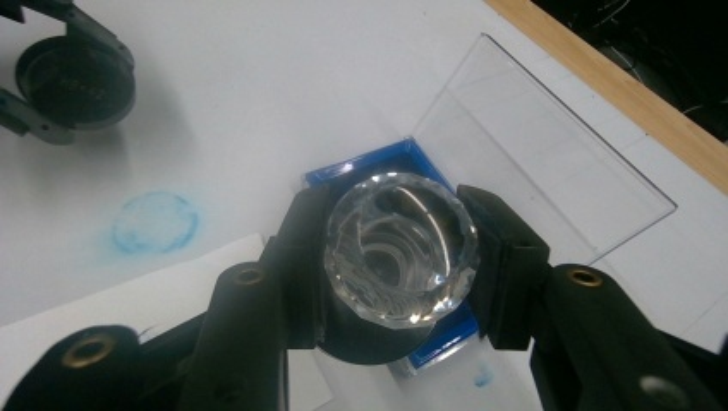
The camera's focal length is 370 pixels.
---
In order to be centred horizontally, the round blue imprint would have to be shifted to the right.
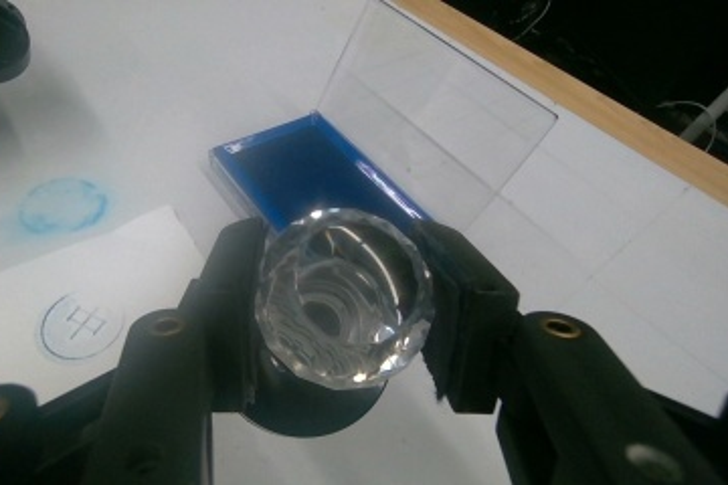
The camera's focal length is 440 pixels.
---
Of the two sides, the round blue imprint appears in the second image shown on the left.
